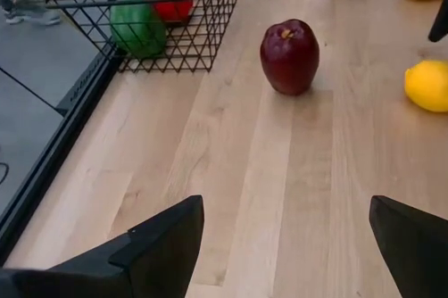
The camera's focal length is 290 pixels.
> Tell me the distance from the camera to the lemon.
It's roughly 301 millimetres from the lens.
> Is the lemon leftward or rightward of the gripper?
I'm going with right.
